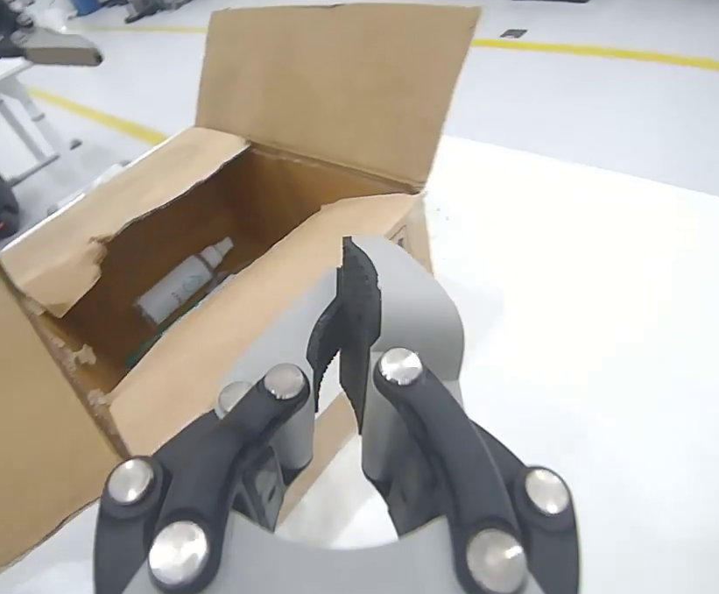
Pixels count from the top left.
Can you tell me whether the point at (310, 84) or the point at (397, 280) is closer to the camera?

point at (397, 280)

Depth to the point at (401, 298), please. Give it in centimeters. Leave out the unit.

10.0

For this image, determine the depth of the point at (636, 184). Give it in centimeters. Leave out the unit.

45.7

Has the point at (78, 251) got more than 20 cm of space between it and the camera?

yes

